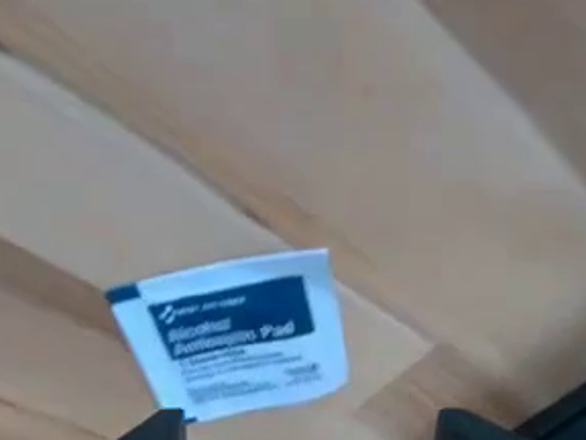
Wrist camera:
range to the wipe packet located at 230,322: 161 millimeters
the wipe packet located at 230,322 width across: 51 millimeters
